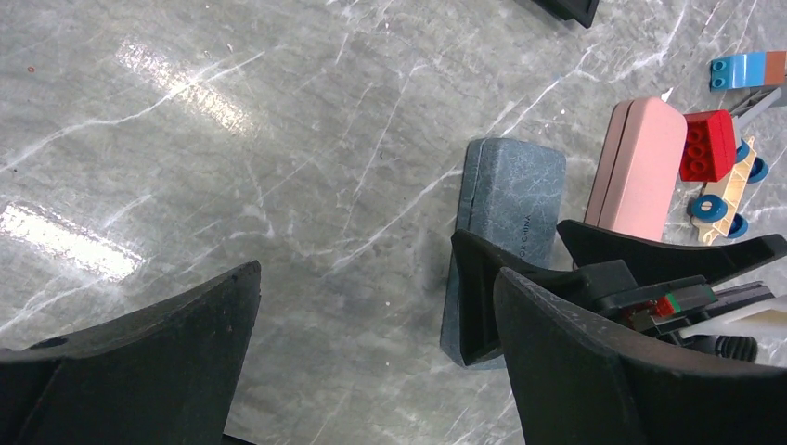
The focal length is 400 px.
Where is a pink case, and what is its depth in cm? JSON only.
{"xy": [646, 133], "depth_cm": 32.6}
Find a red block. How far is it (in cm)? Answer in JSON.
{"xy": [712, 144], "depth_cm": 36.6}
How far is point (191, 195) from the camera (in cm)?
21.8
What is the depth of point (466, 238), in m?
0.236
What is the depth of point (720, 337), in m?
0.162
